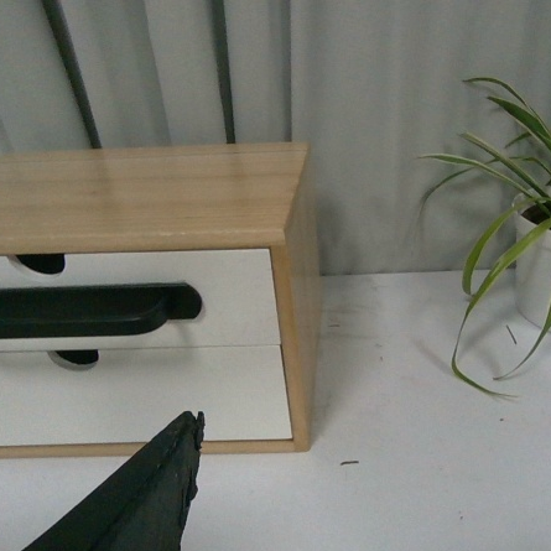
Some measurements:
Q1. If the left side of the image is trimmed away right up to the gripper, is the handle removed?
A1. yes

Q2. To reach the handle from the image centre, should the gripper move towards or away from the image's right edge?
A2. away from

